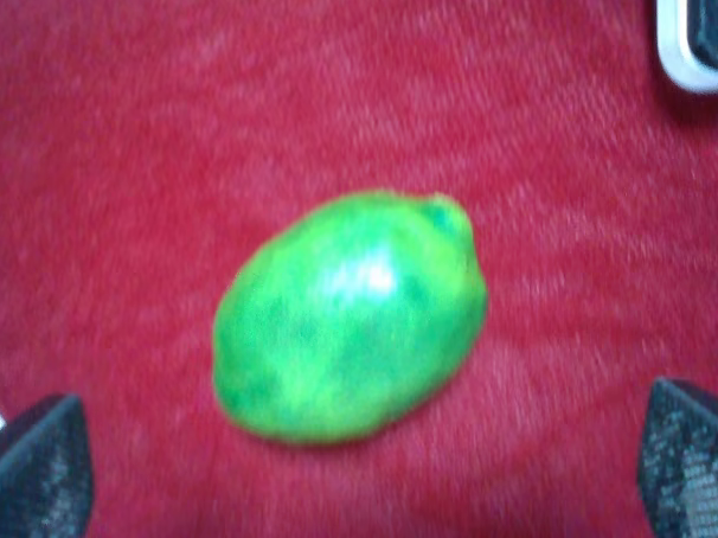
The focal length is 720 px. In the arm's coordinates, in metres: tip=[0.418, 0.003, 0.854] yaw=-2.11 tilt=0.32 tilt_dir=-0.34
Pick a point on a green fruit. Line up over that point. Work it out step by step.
Green fruit: at (356, 312)
Where the gripper would land: (359, 354)
Error right in the picture ≈ -0.002 m
Error up in the picture ≈ 0.011 m
Picture right, in the arm's axes = (cos(yaw), sin(yaw)) = (cos(-2.11), sin(-2.11)) = (-0.513, -0.858)
Picture up, in the arm's axes = (-sin(yaw), cos(yaw)) = (0.858, -0.513)
Move = error right · picture right + error up · picture up = -0.002 · (-0.513, -0.858) + 0.011 · (0.858, -0.513) = (0.010, -0.004) m
Target = tip + move = (0.418, 0.003) + (0.010, -0.004) = (0.428, -0.001) m
Distance to move = √(0.010² + (-0.004)²) = 0.011 m
Lined up before the move (within 0.02 m)? 0.011 < 0.02, so yes
